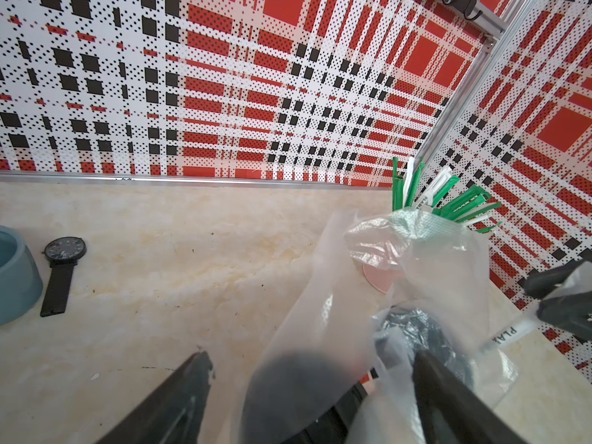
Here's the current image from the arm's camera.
find the forward offset of the black wristwatch at x=63, y=268 from the fingertips along the approach axis
(Unit: millimetres) A rough figure will do. Use a full sentence. The forward distance from the fingertips along the tool axis to the black wristwatch at x=63, y=268 is 201 millimetres.
I'm aiming for the black wristwatch at x=63, y=268: left or right from here? Use a full sentence. To bring the tool in line with the black wristwatch at x=63, y=268, nudge it left.
